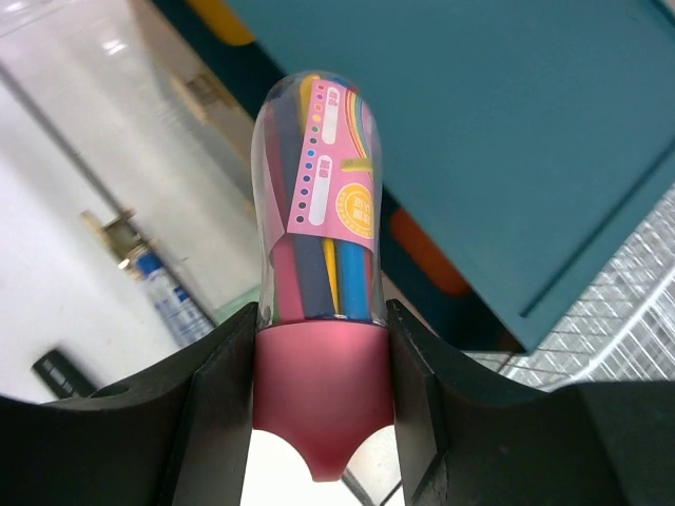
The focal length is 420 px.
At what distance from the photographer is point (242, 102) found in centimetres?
26.1

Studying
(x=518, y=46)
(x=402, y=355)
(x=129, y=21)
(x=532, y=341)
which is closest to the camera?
(x=402, y=355)

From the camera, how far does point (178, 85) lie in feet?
0.97

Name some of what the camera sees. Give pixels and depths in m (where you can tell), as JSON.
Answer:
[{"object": "clear domed pen tube", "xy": [317, 211]}, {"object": "teal drawer cabinet", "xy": [506, 127], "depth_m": 0.212}]

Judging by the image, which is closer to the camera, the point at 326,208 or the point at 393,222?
the point at 326,208

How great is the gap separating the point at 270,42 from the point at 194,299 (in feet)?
0.84

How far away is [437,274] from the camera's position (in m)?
0.27

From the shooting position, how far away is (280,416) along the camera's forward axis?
0.11m

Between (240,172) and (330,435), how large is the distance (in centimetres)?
31.9

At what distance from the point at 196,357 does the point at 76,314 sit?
0.33 meters

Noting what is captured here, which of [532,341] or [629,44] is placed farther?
[629,44]

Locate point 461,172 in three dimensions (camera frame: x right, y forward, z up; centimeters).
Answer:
(5.8, 20.0, 4.0)

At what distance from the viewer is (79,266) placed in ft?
1.20

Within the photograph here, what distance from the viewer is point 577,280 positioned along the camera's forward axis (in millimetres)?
201

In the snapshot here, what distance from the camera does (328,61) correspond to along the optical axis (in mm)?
196

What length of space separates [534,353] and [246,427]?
0.14 meters

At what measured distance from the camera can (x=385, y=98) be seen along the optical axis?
0.20 metres

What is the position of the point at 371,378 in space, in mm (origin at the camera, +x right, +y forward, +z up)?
(9, 112, -33)
